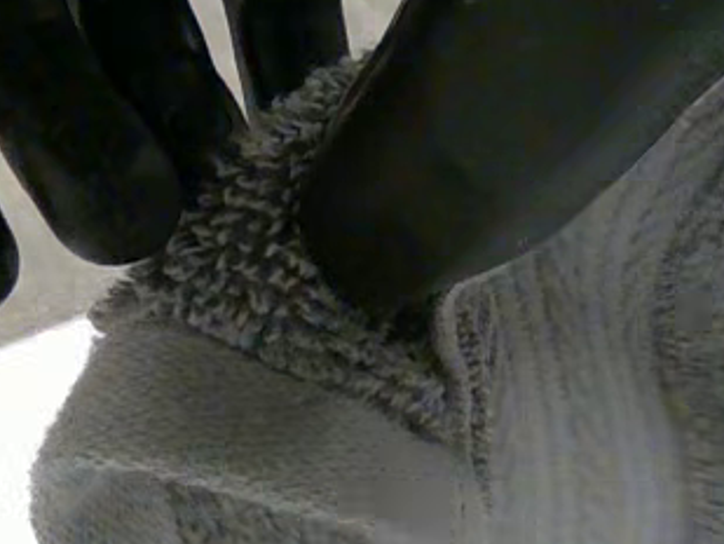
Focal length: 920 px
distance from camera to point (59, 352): 64.2 centimeters
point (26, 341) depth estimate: 67.7 centimeters
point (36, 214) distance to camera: 66.3 centimeters
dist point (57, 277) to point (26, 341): 5.4 centimeters
